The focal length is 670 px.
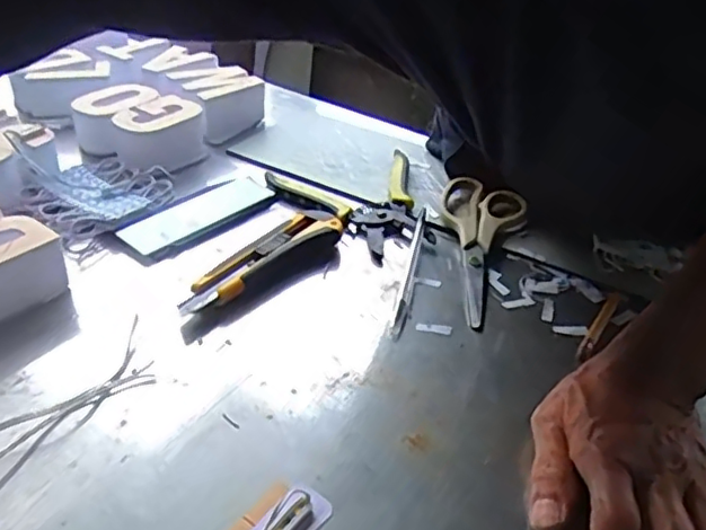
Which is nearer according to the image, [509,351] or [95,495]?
[95,495]

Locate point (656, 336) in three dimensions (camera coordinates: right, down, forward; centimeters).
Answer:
(17.8, 4.2, 39.2)

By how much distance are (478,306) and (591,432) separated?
6.20 inches

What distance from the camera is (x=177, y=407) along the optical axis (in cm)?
40.0

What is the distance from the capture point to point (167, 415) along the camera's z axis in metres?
0.39

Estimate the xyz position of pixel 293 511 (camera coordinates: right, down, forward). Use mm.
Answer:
(-26, 106, 289)

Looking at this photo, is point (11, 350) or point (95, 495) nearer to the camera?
point (95, 495)

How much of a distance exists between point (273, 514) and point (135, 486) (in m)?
0.11

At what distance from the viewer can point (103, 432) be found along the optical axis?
1.248 feet

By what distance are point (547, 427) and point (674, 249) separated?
0.24 metres

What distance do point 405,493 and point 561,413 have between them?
0.315ft

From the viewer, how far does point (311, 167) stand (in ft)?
2.17

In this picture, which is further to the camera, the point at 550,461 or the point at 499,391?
the point at 499,391

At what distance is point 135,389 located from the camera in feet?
1.33

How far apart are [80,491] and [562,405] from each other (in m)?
0.26

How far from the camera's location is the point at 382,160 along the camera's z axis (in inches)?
26.78

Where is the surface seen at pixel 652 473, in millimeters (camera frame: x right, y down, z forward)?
(146, 102, 327)

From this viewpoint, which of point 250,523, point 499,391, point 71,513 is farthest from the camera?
point 499,391

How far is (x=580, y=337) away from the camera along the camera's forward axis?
0.47m

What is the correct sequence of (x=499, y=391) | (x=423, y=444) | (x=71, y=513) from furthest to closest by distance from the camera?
(x=499, y=391), (x=423, y=444), (x=71, y=513)

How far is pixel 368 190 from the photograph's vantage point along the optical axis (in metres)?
0.63

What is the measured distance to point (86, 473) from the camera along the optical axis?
358 millimetres

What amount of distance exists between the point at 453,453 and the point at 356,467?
0.06m
